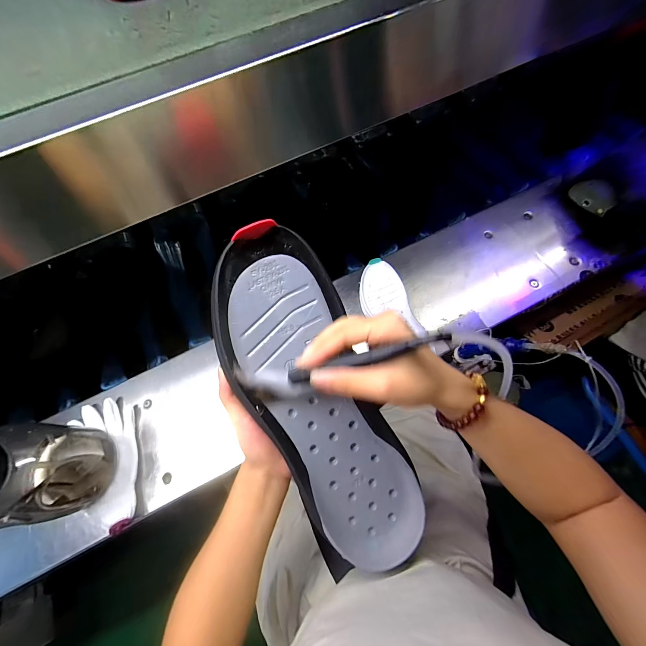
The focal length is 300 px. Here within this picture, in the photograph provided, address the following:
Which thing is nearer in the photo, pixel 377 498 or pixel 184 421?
pixel 377 498

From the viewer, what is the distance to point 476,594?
0.24 metres

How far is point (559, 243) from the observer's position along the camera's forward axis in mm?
631

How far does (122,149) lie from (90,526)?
634mm

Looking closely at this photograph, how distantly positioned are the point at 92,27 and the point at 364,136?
0.65 metres

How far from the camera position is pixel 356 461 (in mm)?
294

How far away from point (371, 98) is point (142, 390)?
877mm

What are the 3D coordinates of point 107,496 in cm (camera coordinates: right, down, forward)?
(-35.0, 28.1, 49.2)

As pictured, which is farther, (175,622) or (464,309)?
(464,309)

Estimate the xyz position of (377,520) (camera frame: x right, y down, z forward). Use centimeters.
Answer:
(5.3, 19.3, 29.7)

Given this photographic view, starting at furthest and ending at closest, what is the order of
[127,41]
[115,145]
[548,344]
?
[115,145]
[548,344]
[127,41]

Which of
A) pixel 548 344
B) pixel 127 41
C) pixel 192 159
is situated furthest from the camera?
pixel 192 159

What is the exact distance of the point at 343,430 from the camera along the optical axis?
0.961 ft

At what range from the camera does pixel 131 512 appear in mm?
472

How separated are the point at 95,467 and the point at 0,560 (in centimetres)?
22.2

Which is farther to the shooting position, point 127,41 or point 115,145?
point 115,145

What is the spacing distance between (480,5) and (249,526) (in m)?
1.07

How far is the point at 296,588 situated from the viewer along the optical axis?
0.39 metres

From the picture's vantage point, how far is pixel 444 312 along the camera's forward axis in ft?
1.96

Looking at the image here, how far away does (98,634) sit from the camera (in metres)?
1.04

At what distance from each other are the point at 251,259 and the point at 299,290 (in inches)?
2.06

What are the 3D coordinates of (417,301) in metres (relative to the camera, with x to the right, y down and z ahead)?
(0.187, -0.043, 0.602)

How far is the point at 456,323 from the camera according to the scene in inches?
22.89
